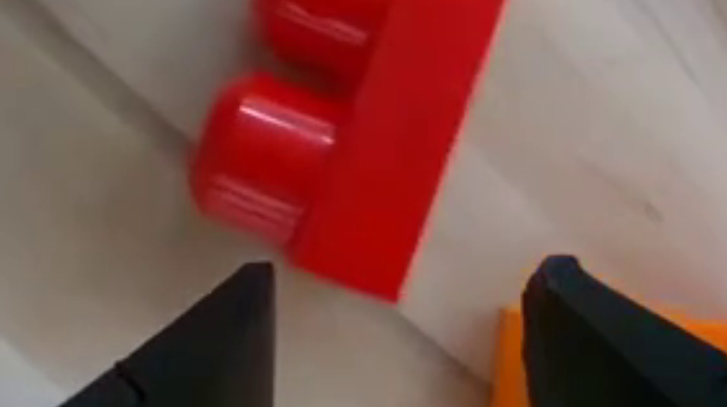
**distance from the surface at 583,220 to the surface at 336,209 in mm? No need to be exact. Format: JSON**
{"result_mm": 72}

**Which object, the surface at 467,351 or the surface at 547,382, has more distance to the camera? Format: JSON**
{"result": "surface at 467,351"}

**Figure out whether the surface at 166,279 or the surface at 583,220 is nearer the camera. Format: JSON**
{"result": "surface at 166,279"}

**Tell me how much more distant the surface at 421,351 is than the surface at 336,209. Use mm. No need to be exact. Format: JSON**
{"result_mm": 41}

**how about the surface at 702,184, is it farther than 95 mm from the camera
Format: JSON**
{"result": true}

